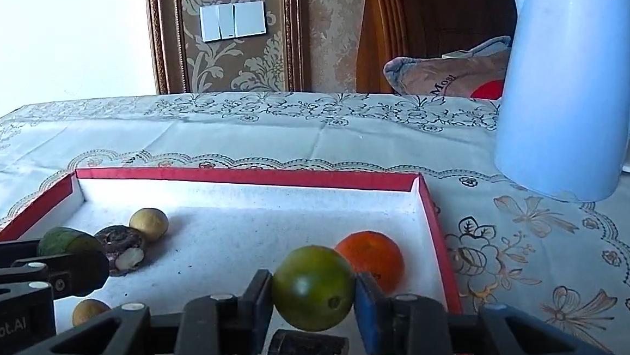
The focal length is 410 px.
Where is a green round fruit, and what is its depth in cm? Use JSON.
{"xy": [314, 283], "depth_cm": 12.9}
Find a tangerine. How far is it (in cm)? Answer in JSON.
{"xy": [368, 252], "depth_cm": 23.5}
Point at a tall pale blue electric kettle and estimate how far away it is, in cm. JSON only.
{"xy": [568, 119], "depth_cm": 31.9}
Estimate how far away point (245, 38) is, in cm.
101.4
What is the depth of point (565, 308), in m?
0.219
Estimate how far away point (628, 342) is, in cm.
18.1
